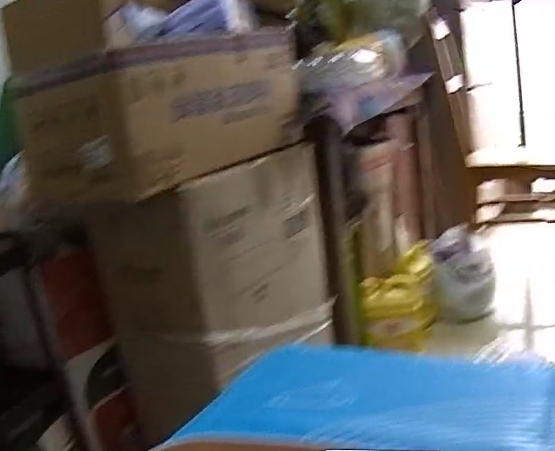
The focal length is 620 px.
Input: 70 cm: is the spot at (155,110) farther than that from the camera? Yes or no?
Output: yes
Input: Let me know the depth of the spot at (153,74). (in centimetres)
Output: 92.9
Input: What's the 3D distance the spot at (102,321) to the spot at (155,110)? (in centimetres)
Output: 44.9
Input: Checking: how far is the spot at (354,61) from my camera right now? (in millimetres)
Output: 1432
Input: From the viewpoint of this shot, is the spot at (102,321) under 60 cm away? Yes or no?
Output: no
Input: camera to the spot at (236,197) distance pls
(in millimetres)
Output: 1088
